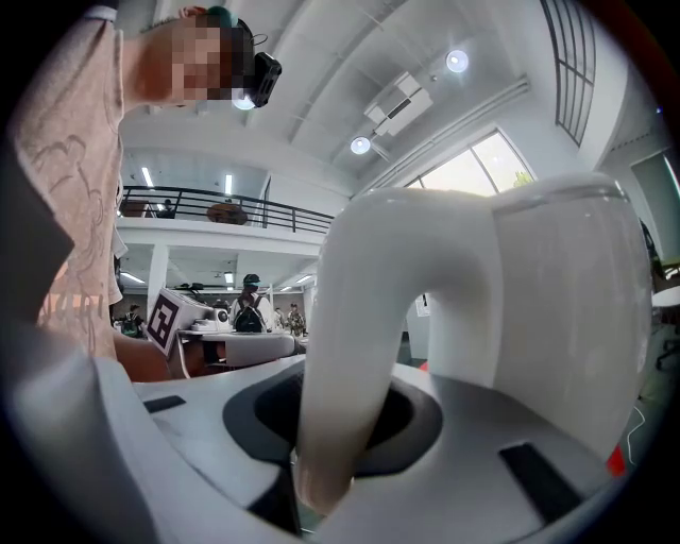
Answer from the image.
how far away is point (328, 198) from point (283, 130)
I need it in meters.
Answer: 2.12m
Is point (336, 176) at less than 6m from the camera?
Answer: yes
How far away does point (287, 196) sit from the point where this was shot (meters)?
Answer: 3.36m
